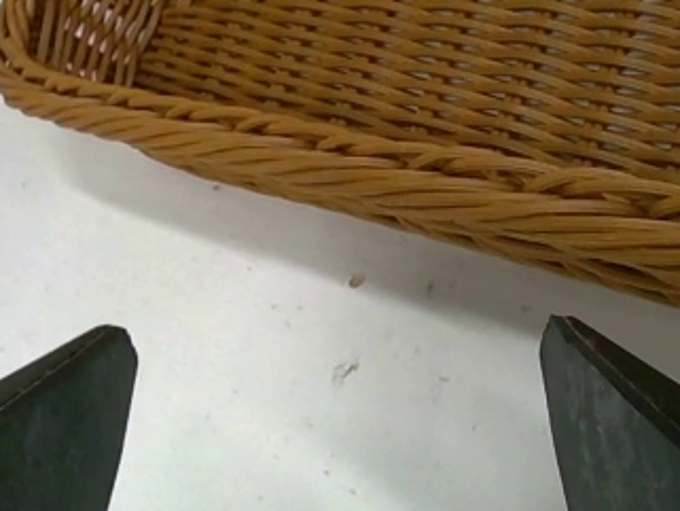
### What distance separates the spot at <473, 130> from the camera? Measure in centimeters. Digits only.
23.9

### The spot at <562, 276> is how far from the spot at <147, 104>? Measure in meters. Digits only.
0.123

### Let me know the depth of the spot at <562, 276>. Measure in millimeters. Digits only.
220

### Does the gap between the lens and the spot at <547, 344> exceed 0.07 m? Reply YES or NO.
YES

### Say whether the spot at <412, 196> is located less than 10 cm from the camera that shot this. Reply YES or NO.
NO

